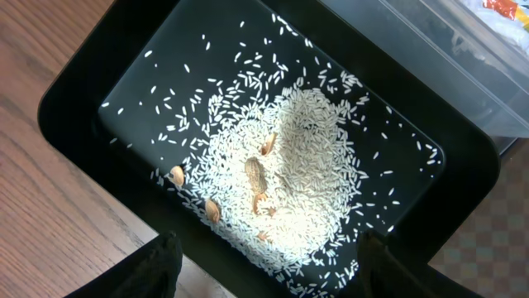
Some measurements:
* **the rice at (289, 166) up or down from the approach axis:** Down
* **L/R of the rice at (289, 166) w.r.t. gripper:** Right
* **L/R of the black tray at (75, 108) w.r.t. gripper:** Left
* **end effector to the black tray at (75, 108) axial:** 12.4 cm
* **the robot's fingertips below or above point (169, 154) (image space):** Below
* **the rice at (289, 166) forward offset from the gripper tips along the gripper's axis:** 11.2 cm
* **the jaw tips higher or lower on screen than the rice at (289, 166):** Lower
